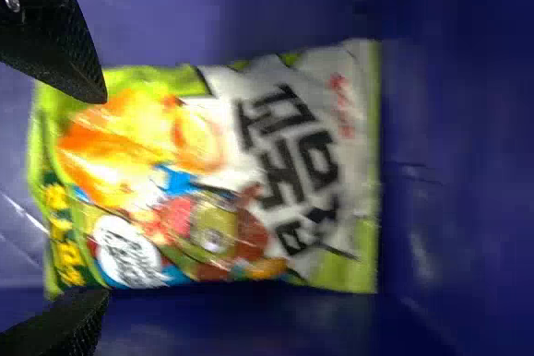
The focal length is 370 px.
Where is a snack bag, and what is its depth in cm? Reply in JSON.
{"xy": [233, 172], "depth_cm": 21.8}
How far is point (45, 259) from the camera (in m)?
0.273
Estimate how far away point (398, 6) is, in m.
0.219
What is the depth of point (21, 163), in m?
0.267
